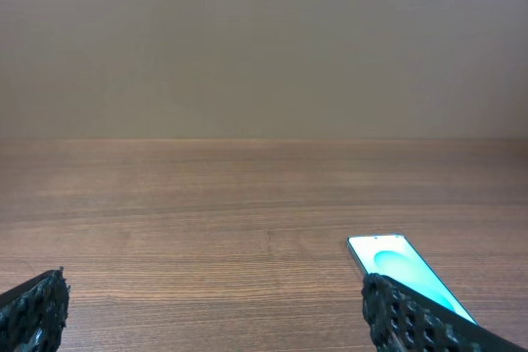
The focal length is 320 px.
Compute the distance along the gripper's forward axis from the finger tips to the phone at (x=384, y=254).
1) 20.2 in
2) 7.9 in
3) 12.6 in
2
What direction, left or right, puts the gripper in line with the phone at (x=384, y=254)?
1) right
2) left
1
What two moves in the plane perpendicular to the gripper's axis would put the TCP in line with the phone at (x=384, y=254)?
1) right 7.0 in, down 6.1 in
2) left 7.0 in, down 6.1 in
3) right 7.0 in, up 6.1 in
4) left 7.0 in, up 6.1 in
1
